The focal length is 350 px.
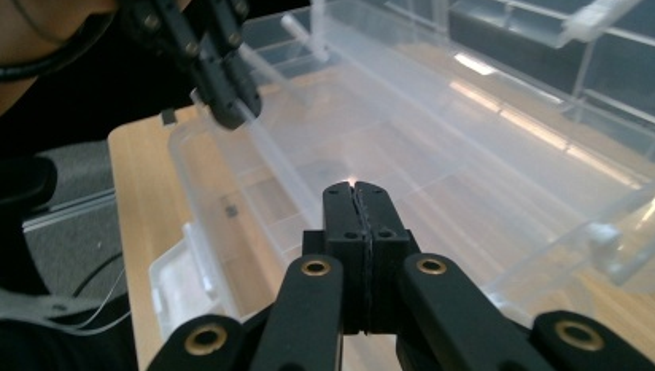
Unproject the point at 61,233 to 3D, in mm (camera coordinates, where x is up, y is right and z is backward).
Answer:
(-169, -943, -1204)

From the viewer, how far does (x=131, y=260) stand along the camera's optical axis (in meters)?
0.345

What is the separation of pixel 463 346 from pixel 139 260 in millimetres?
367

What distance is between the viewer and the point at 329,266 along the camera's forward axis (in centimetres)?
7.0

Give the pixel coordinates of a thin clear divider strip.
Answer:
(282,166)

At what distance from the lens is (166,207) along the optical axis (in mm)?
397

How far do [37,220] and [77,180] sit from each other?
217 millimetres

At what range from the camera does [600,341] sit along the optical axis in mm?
52

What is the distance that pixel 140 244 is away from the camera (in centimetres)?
35.9

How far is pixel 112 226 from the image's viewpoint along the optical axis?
1.222 metres

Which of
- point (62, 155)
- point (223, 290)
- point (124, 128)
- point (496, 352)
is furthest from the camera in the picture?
point (62, 155)

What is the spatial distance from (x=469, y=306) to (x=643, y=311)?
13.87 inches

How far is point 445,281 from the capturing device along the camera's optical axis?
6.4cm

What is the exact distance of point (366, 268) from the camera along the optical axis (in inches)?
3.19

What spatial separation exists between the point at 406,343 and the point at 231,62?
18.9 cm

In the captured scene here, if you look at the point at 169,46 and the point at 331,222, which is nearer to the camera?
the point at 331,222

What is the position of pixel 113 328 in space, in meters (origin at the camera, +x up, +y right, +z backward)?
(-0.161, -0.240, -0.382)

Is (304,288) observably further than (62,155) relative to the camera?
No
